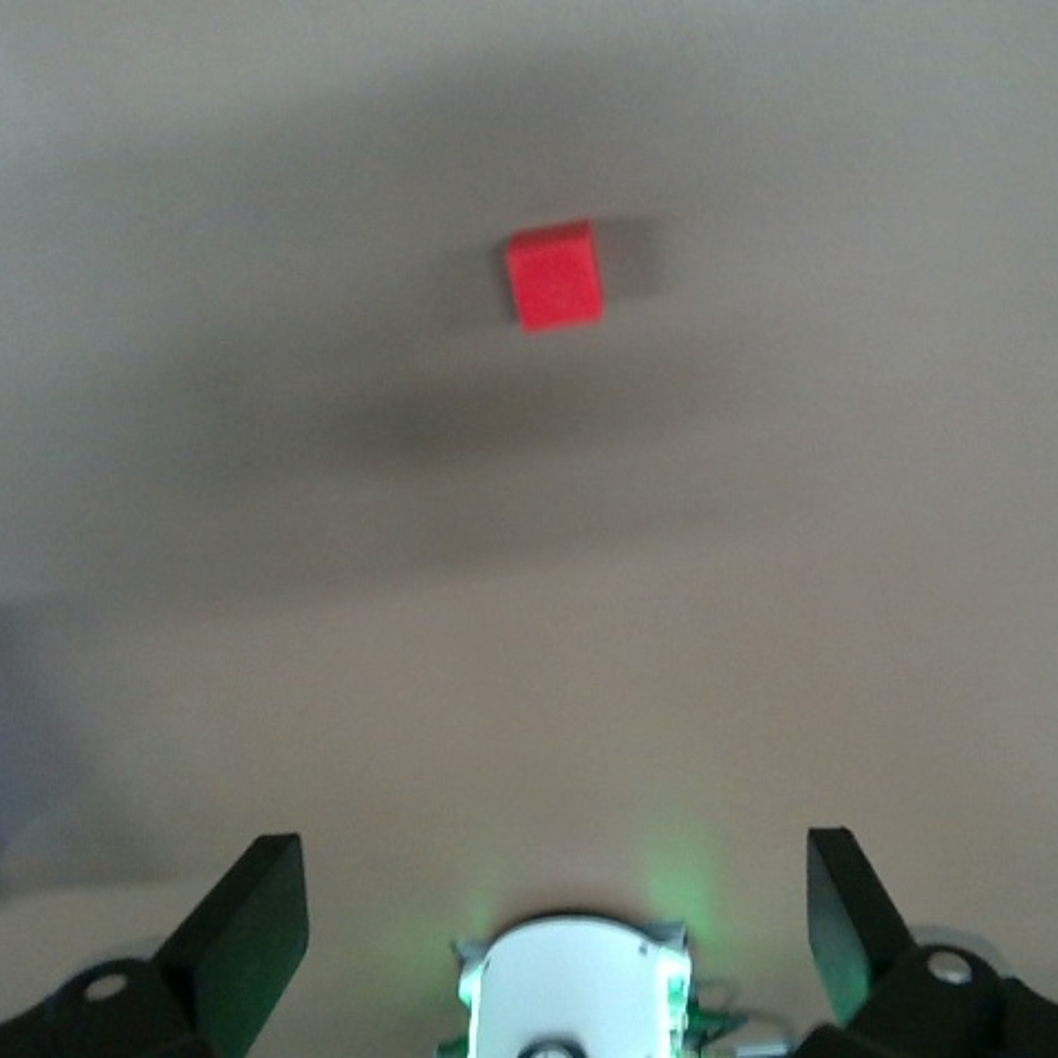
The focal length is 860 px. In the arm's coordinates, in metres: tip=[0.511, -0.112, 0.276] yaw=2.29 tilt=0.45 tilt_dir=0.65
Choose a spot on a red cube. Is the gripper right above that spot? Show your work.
Red cube: at (554, 276)
Going straight down, the gripper lands at: (601, 335)
Gap right in the image ≈ -0.019 m
Gap up in the image ≈ 0.036 m
Image right, in the arm's axes = (cos(yaw), sin(yaw)) = (cos(2.29), sin(2.29)) = (-0.659, 0.752)
Image up, in the arm's axes = (-sin(yaw), cos(yaw)) = (-0.752, -0.659)
Move = gap right × image right + gap up × image up = -0.019 × (-0.659, 0.752) + 0.036 × (-0.752, -0.659) = (-0.015, -0.038) m
New position = tip + move = (0.511, -0.112) + (-0.015, -0.038) = (0.496, -0.150) m
Length of the move = √((-0.015)² + (-0.038)²) = 0.041 m
Lined up (within 0.02 m)? 0.041 ≥ 0.02, so no
